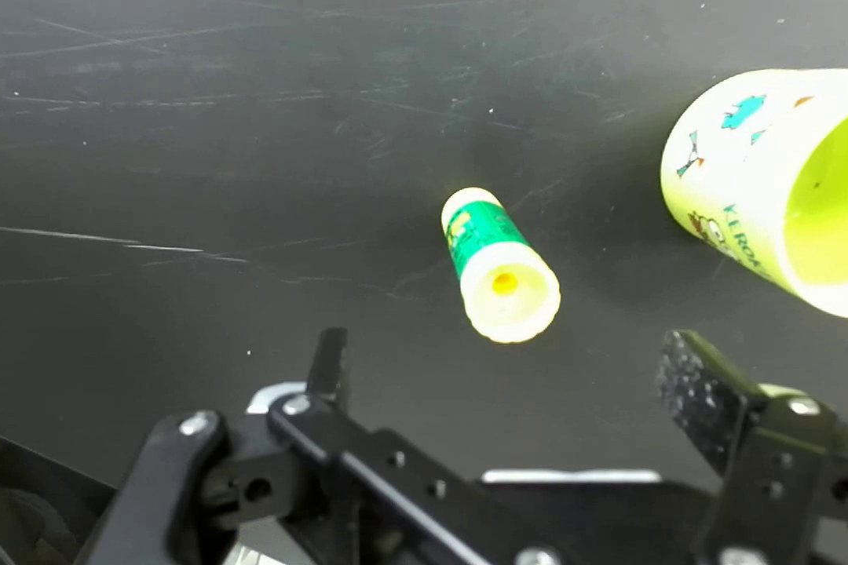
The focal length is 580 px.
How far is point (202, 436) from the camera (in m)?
0.104
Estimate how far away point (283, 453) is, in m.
0.111
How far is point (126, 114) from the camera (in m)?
0.276
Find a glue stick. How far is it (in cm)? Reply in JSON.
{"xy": [510, 293], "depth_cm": 20.0}
